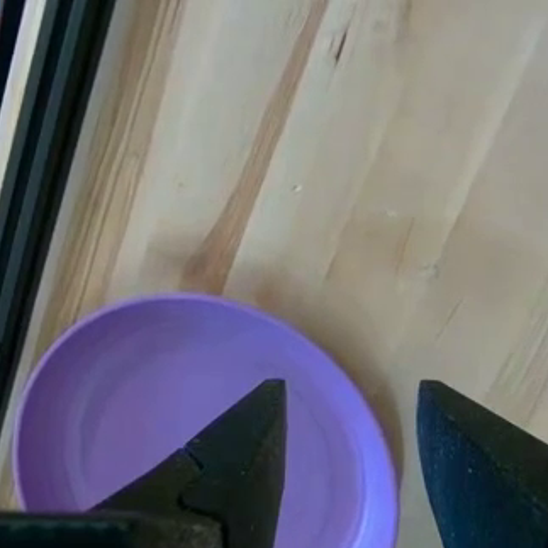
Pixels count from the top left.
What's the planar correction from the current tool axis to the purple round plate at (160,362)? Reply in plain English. Move 0.087 m left and 0.066 m down.
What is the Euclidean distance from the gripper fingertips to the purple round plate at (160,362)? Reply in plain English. 0.192 m away.
